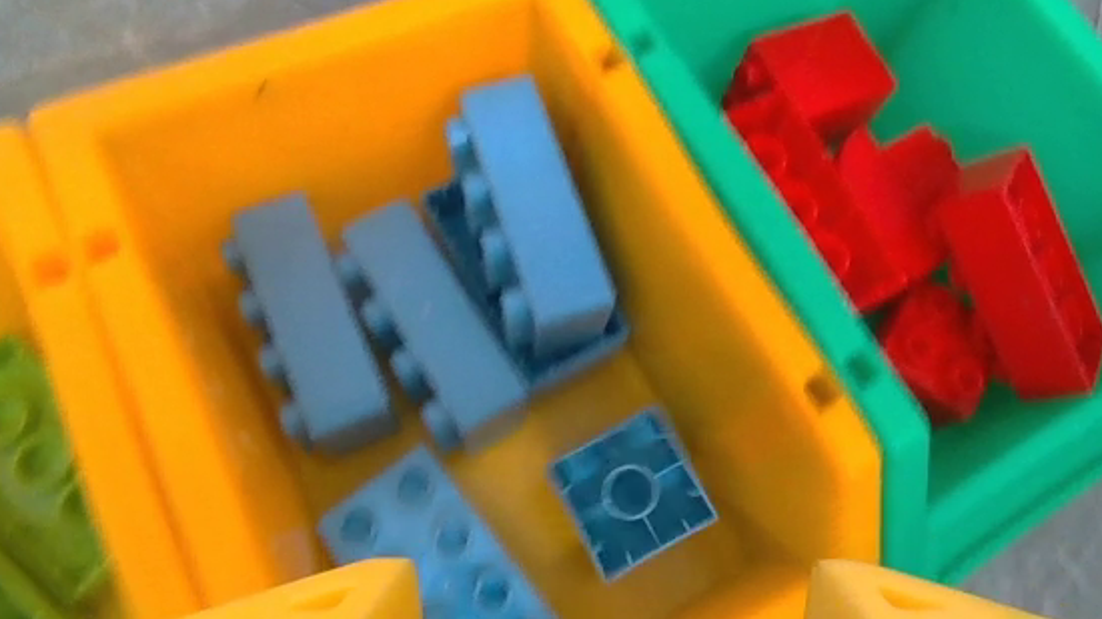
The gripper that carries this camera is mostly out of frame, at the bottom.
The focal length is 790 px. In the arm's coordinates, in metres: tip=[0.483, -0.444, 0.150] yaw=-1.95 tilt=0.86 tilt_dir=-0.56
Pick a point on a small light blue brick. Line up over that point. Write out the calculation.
Small light blue brick: at (315, 357)
Spot straight below the gripper: (532, 612)
Offset right in the picture ≈ -0.055 m
Offset up in the picture ≈ 0.058 m
Picture right, in the arm's axes = (cos(yaw), sin(yaw)) = (cos(-1.95), sin(-1.95)) = (-0.370, -0.929)
Picture up, in the arm's axes = (-sin(yaw), cos(yaw)) = (0.929, -0.370)
Move = offset right * picture right + offset up * picture up = -0.055 * (-0.370, -0.929) + 0.058 * (0.929, -0.370) = (0.074, 0.030) m
New position = tip + move = (0.483, -0.444) + (0.074, 0.030) = (0.557, -0.414) m
Distance to move = sqrt(0.074^2 + 0.030^2) = 0.080 m
Lined up before the move (within 0.02 m)? 0.080 >= 0.02, so no
